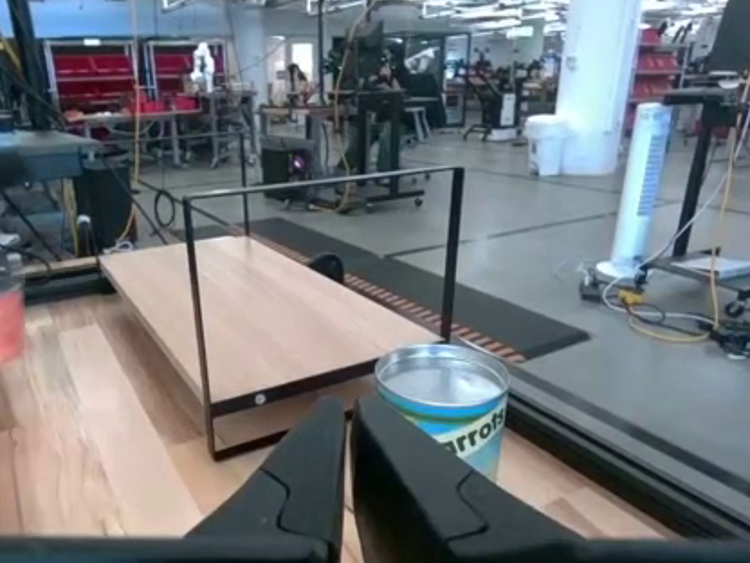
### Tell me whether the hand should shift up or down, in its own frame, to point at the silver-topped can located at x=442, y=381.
down

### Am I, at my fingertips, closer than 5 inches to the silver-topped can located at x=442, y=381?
no

